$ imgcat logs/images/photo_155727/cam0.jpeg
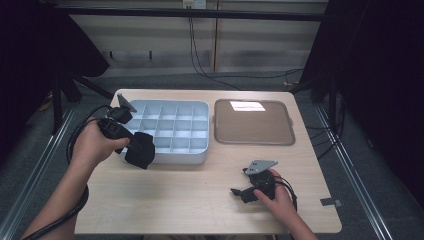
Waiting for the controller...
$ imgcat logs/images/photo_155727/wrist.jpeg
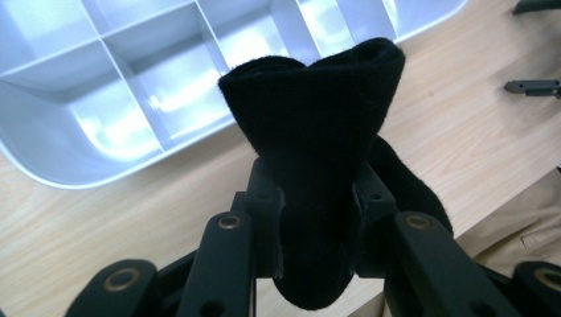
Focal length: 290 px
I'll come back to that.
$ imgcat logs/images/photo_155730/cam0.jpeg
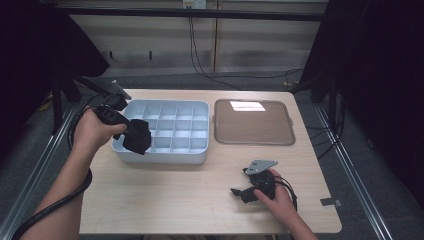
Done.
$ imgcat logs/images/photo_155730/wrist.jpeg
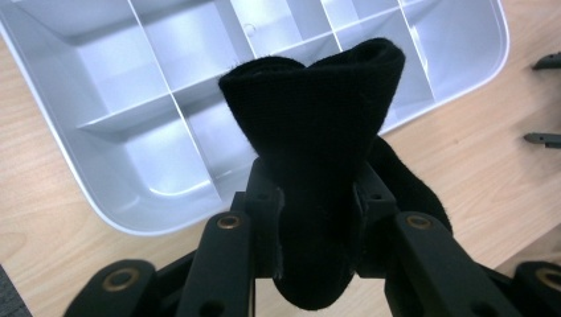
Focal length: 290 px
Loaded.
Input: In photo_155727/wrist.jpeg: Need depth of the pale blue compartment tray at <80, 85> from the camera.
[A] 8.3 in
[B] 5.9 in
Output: [A]
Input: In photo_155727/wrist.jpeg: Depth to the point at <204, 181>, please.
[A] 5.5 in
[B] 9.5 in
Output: [B]
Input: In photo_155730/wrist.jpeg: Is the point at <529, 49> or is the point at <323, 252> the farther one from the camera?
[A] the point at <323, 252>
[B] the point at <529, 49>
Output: [B]
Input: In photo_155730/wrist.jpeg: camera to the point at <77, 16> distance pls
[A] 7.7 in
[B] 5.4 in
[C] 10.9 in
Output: [A]
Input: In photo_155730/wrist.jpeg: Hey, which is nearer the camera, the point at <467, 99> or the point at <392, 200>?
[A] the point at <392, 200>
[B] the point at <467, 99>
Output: [A]
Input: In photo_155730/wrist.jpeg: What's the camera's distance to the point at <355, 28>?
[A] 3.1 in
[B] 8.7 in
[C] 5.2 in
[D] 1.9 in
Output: [B]
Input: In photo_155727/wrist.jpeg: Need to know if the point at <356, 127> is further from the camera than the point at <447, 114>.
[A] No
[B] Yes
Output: [A]
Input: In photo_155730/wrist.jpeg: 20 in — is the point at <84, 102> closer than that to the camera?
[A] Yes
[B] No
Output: [A]
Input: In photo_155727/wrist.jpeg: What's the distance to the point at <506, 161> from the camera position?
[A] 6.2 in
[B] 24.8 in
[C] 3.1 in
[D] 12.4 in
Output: [D]
